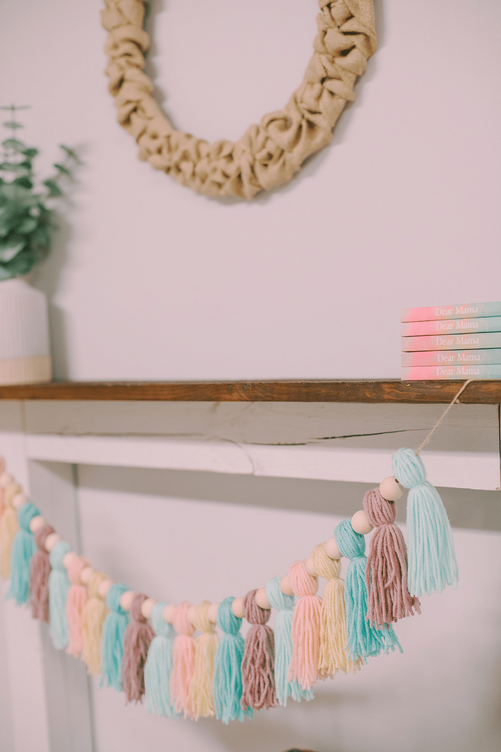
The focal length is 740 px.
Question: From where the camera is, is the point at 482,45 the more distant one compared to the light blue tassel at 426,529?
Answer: yes

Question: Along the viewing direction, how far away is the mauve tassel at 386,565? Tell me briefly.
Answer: Estimated at 57.0 centimetres.

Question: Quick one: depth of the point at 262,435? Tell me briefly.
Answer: Close to 76.7 centimetres.

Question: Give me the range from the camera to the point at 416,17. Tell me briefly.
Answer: Depth: 70.6 centimetres.

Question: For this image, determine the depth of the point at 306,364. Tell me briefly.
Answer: Roughly 79.4 centimetres.

